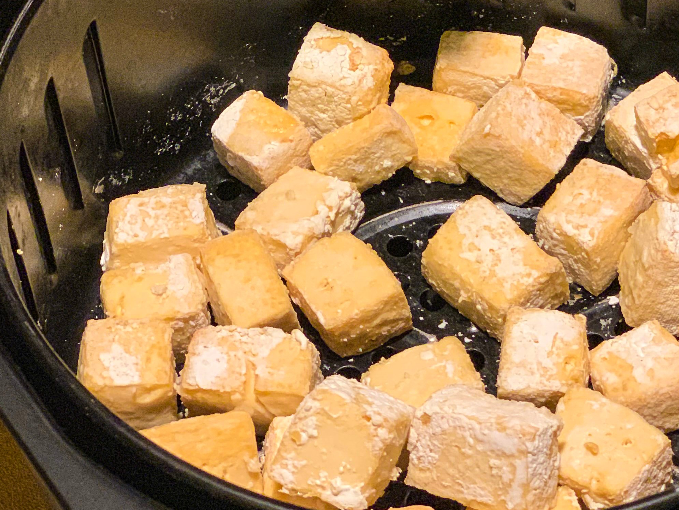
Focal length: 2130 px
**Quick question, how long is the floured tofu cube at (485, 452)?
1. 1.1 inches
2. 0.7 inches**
1. 1.1 inches

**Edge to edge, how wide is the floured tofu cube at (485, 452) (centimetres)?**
2.1 centimetres.

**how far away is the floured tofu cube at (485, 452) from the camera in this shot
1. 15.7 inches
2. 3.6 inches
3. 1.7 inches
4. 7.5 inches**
1. 15.7 inches

